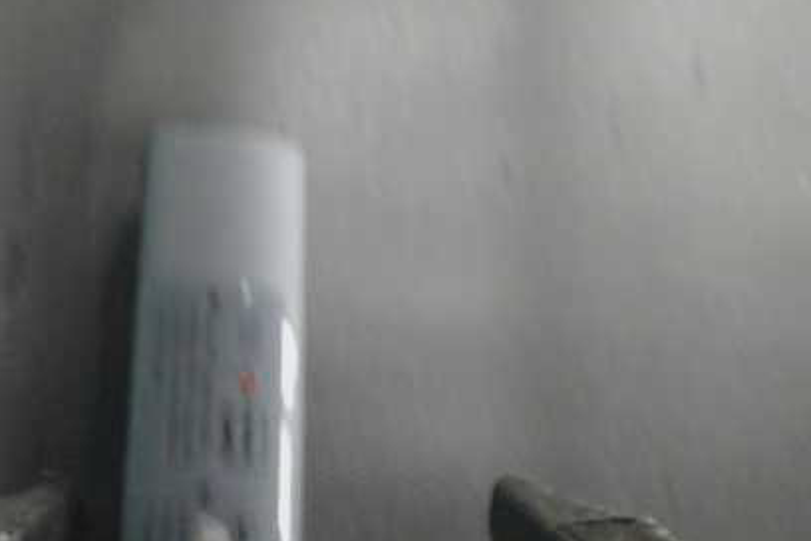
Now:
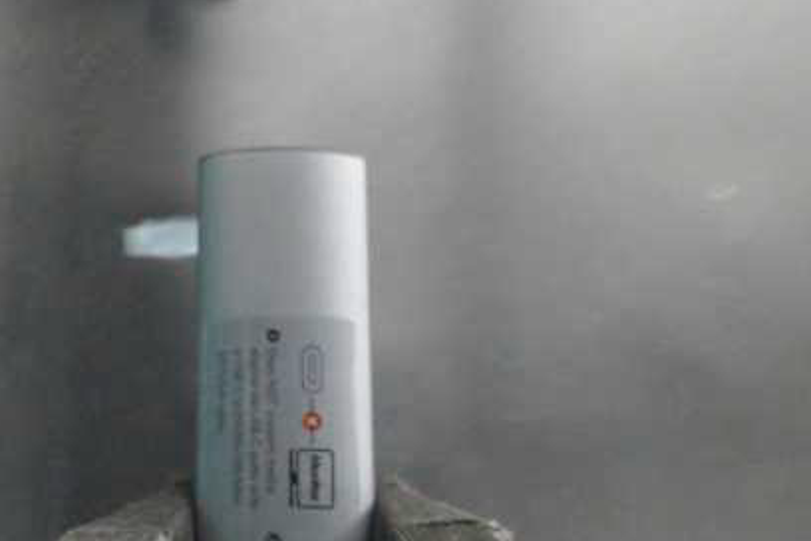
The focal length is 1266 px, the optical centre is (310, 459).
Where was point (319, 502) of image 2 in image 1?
moved
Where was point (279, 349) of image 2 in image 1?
moved
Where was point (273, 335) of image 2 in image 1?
moved
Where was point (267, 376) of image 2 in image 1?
moved
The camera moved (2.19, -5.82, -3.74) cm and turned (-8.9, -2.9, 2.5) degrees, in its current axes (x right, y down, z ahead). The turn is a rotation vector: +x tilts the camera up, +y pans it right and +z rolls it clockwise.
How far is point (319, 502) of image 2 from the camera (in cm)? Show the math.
Same point in image 1: it moved, so can't triangulate
Depth by eye ≈ 14.9 cm
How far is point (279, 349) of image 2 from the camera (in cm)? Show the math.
Same point in image 1: it moved, so can't triangulate
Depth by eye ≈ 15.2 cm
